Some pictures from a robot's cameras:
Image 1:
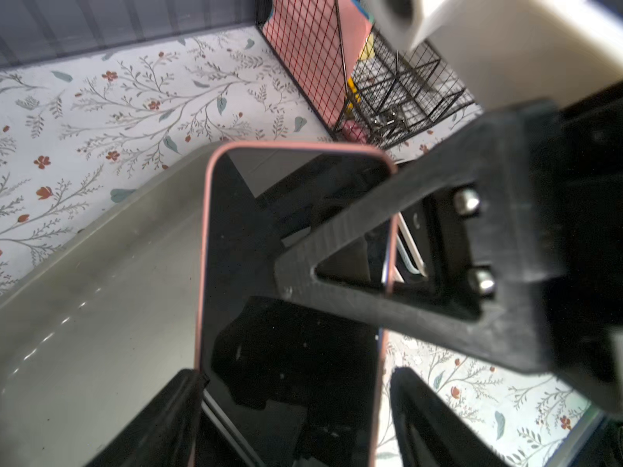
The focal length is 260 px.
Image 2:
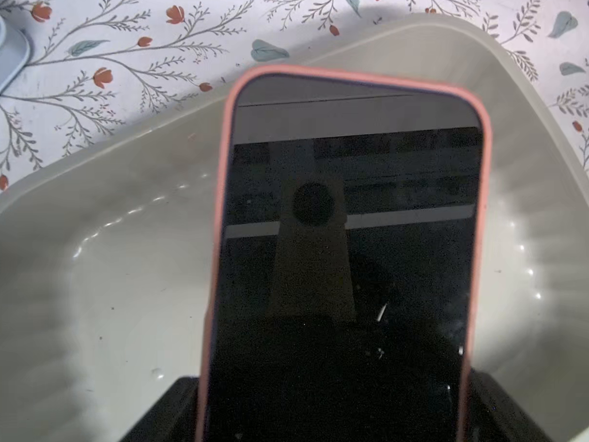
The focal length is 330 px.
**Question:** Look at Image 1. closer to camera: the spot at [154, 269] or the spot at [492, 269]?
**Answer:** Between the spot at [492, 269] and the spot at [154, 269], the nearer to the camera turns out to be the spot at [492, 269].

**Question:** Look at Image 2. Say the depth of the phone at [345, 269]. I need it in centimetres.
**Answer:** The z-distance from the camera to the phone at [345, 269] is 8.0 cm.

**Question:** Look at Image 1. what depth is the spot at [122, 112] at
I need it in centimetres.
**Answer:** The z-distance from the camera to the spot at [122, 112] is 33.2 cm.

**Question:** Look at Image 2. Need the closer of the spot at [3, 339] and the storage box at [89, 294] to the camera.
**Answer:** Of the storage box at [89, 294] and the spot at [3, 339], the one nearer the lens is the spot at [3, 339].

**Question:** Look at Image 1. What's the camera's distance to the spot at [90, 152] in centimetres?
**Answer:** The spot at [90, 152] is at a depth of 30.3 cm.

